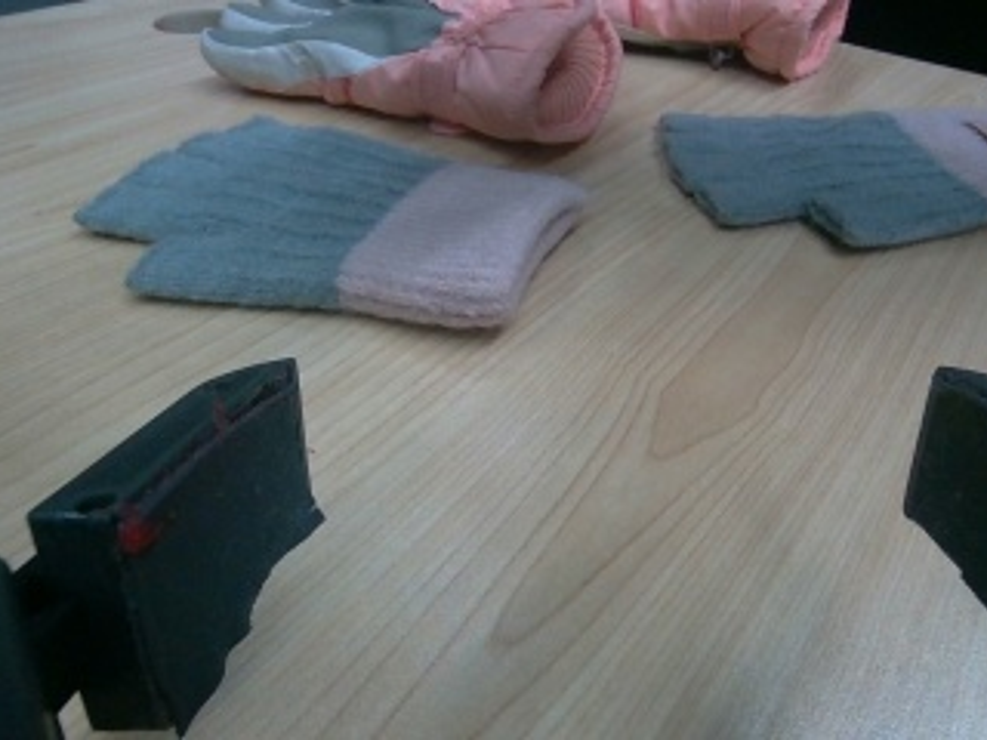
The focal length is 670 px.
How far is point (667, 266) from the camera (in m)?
0.224
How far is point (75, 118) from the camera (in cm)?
29.2
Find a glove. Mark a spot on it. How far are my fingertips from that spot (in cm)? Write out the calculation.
Where the fingertips would meet: at (603, 415), depth ≈ 11.4 cm
Glove: at (488, 66), depth ≈ 25.7 cm
Forward = object depth − fingertip depth = 25.7 − 11.4 = 14.3 cm
Right of the fingertips ≈ -3.2 cm
Down from the fingertips ≈ -12.5 cm
Distance = √(forward² + right² + down²) = √(14.3² + (-3.2)² + (-12.5)²) = 19.3 cm
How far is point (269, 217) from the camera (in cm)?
21.9
